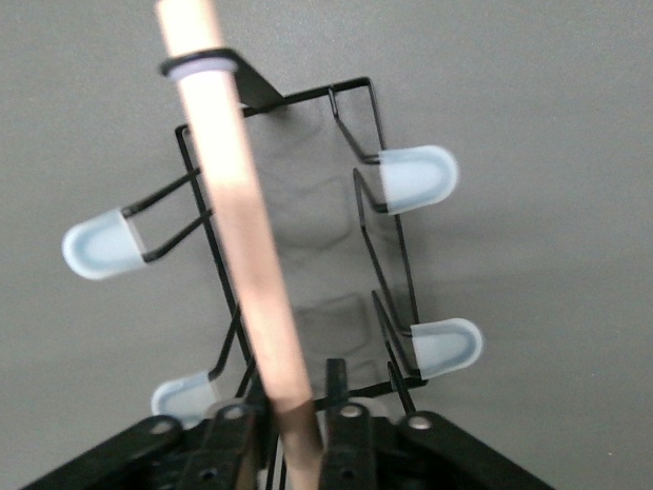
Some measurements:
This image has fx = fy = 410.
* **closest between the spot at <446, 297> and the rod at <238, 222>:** The rod at <238, 222>
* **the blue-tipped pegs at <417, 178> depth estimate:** 130 millimetres
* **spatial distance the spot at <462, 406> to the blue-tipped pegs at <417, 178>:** 252 millimetres
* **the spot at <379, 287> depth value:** 296 millimetres
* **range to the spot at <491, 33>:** 258 millimetres
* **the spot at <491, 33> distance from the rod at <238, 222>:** 238 millimetres
